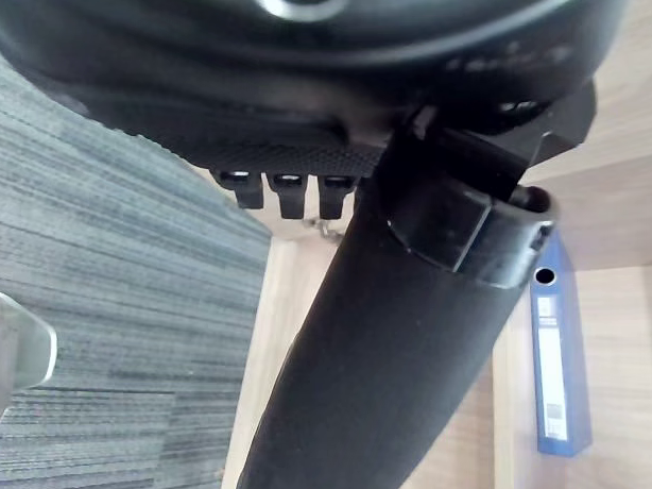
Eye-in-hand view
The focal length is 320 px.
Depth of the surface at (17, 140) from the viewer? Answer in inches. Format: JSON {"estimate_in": 17.0}
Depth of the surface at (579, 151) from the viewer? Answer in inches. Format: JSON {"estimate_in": 12.7}
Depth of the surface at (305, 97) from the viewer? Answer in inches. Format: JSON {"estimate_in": 2.0}
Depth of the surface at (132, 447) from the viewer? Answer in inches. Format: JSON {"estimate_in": 18.1}
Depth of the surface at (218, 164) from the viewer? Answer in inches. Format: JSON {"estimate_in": 3.5}
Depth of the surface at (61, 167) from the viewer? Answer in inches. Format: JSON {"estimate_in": 18.2}
